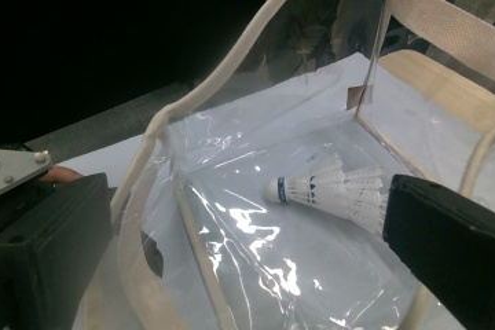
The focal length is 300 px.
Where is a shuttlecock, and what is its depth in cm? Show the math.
Pixel: (333, 189)
Endpoints: (324, 211), (340, 157)
Size in pixels = √((340 − 324)² + (211 − 157)²) = 56 px
True size ≈ 5.4 cm
Depth = focal length × true size ÷ size in pixels = 300 × 5.4 ÷ 56 = 28.9 cm
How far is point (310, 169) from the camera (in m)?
0.301
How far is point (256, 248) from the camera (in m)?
0.284
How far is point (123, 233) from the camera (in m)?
0.180
